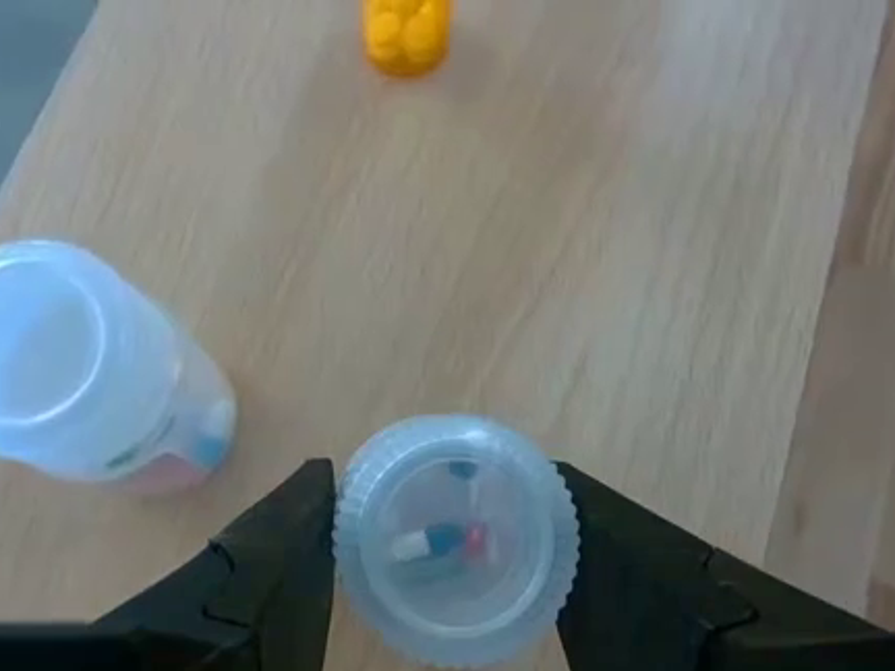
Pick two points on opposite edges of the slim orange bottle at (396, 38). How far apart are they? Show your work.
True size ≈ 2.0 cm
Opposite edges: (365, 38), (448, 38)
Size in pixels = 448 − 365 = 83 px
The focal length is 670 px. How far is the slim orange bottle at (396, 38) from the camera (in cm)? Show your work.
Depth = focal length × true size ÷ size in pixels = 670 × 2.0 ÷ 83 = 16.1 cm
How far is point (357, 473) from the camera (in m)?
0.090
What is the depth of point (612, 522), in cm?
8.2
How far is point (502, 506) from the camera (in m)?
0.088
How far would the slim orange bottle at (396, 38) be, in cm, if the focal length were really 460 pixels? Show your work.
Depth = focal length × true size ÷ size in pixels = 460 × 2.0 ÷ 83 = 11.1 cm
